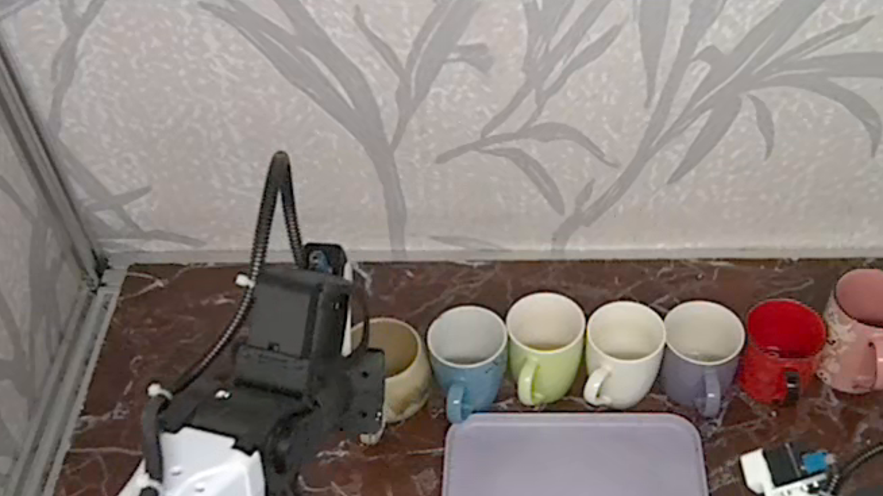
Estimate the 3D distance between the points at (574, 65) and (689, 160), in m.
0.19
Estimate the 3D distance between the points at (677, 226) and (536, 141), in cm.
22.1
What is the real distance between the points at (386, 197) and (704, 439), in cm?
48.3
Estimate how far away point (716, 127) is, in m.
1.15
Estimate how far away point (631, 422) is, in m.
1.08
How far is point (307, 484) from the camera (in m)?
1.03
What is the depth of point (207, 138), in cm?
114.8
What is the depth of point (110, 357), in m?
1.15
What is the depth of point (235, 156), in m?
1.17
